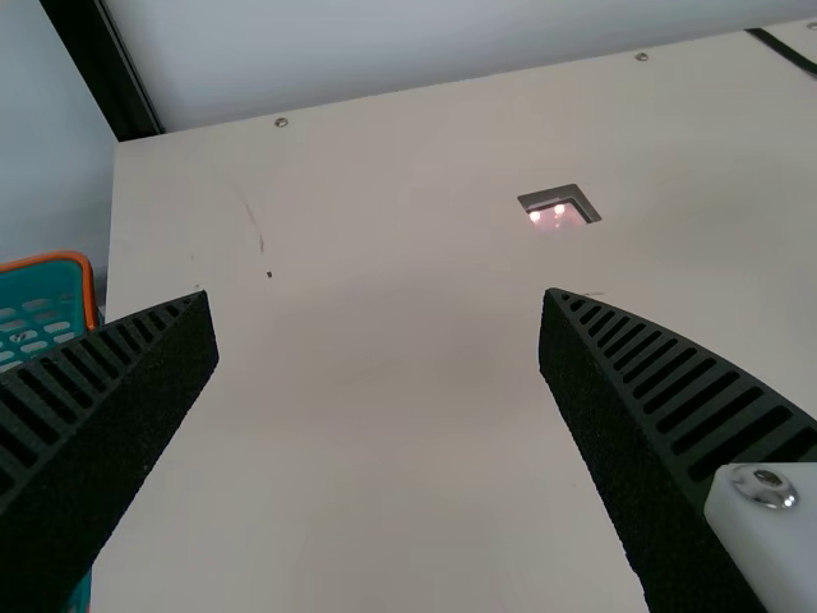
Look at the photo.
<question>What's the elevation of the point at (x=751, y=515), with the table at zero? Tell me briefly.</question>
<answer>Its height is 25.2 cm.</answer>
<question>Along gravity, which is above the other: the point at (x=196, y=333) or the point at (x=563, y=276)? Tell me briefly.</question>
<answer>It's the point at (x=196, y=333).</answer>
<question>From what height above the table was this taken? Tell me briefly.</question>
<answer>The camera is at 31.6 cm.</answer>
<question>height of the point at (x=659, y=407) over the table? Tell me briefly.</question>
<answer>Its height is 23.7 cm.</answer>
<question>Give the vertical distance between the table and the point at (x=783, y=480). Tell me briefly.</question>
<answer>Its height is 25.1 cm.</answer>
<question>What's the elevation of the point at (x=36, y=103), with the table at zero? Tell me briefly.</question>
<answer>It's 2.5 cm up.</answer>
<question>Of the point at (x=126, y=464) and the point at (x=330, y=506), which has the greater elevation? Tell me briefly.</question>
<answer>The point at (x=126, y=464) is higher.</answer>
